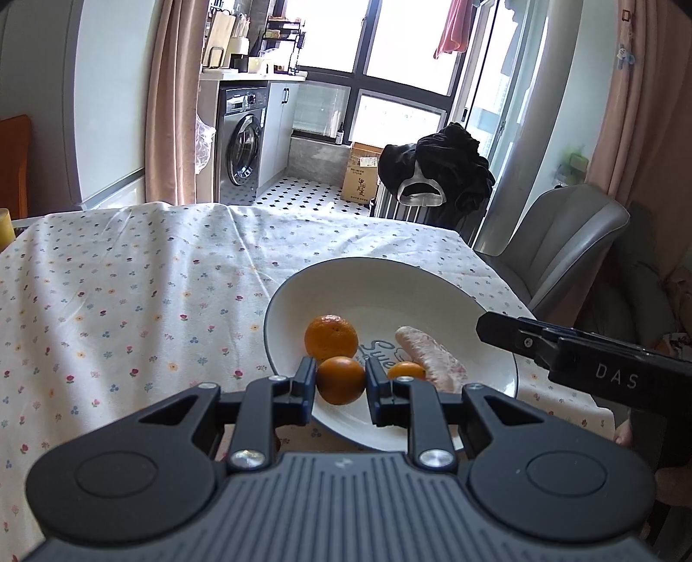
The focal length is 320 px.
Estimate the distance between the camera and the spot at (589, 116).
Somewhere near 31.9 inches.
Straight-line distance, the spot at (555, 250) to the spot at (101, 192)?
Best guess: 58.6 inches.
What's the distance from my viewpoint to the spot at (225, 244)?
Estimated at 14.3 inches.
